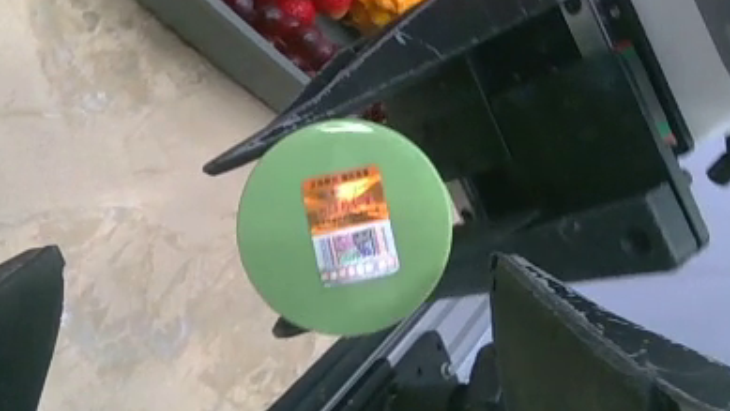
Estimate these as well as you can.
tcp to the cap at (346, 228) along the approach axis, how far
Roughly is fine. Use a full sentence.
The remaining forward travel before the fingers are even with the cap at (346, 228) is 15 millimetres.
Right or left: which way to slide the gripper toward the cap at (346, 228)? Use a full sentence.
To bring the tool in line with the cap at (346, 228), nudge it right.
